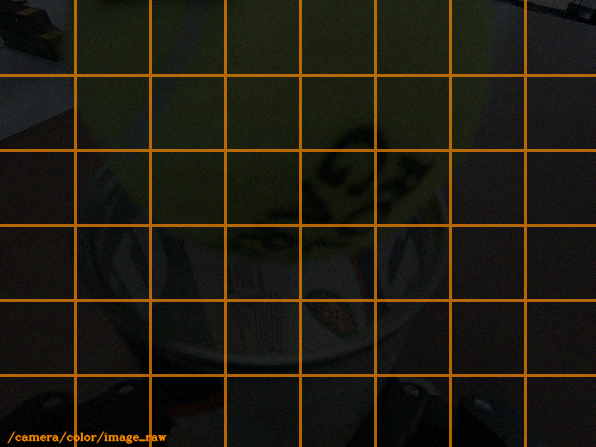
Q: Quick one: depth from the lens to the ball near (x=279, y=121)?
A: 5.6 cm
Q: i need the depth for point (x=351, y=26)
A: 5.3 cm
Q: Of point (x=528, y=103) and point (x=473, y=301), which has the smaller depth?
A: point (x=473, y=301)
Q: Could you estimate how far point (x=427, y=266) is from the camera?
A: 9.2 cm
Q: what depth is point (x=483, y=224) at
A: 36.8 cm
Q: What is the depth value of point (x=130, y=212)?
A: 12.5 cm
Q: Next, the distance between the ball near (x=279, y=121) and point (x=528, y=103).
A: 63.7 cm
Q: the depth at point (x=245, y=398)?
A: 8.5 cm
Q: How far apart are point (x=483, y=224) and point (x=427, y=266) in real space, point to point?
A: 31.6 cm
